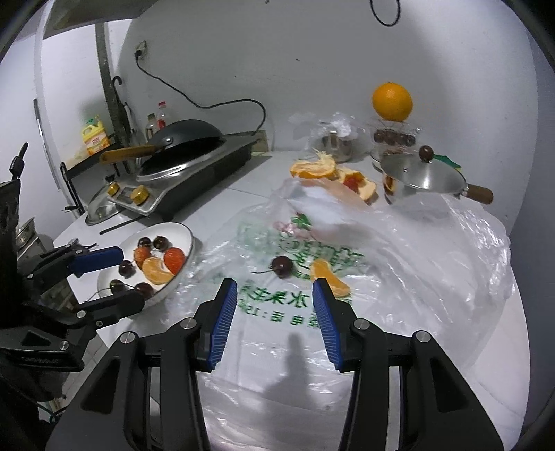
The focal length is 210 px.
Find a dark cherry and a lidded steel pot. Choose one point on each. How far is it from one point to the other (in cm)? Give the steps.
Dark cherry: at (282, 266), depth ~ 25.3 cm
Lidded steel pot: at (421, 178), depth ~ 28.6 cm
Difference across the image ~ 26.6 cm
Depth difference = 28.6 - 25.3 = 3.3 cm
Distance = sqrt(difference across the image**2 + depth difference**2) = sqrt(26.6**2 + 3.3**2) = 26.8 cm
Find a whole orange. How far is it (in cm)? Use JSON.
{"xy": [392, 101], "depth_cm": 34.0}
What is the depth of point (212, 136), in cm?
58.8
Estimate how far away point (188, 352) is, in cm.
6.2
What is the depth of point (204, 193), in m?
0.504
